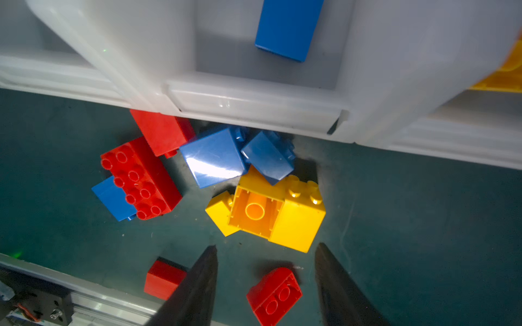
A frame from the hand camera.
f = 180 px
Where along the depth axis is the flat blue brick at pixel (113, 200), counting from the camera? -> 167 mm.
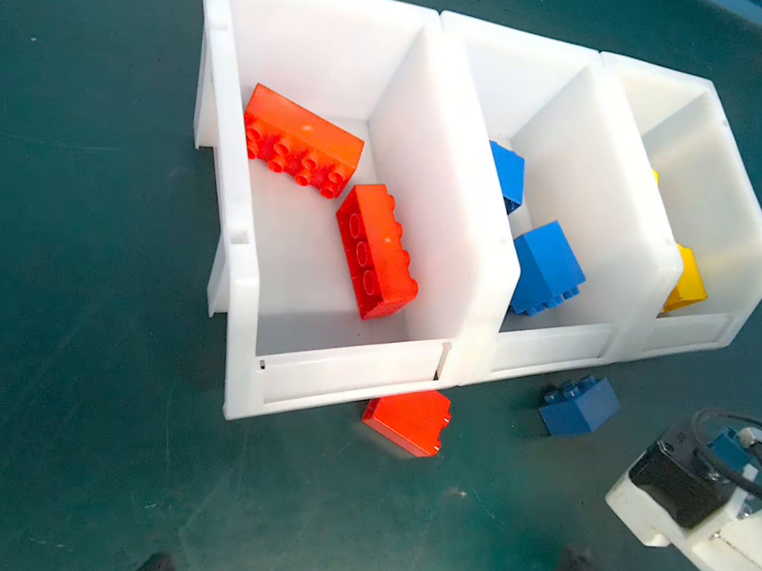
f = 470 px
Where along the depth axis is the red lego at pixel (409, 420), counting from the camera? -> 241 mm.
